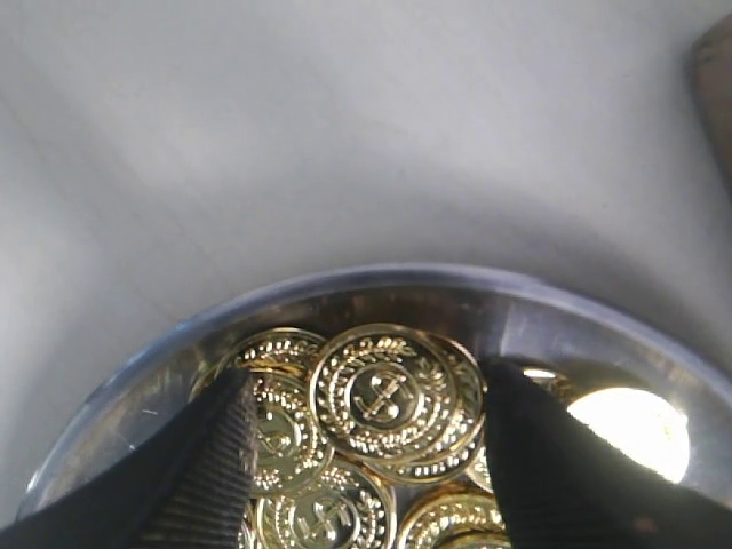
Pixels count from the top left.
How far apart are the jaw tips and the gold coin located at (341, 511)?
Around 1.4 in, I'd say.

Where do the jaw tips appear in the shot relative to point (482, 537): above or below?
The jaw tips appear above point (482, 537) in the shot.

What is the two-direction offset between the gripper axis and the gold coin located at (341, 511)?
It's 0.3 in to the left and 1.4 in down in the gripper's frame.

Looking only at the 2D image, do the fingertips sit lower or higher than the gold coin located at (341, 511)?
The fingertips are higher in the 2D image.

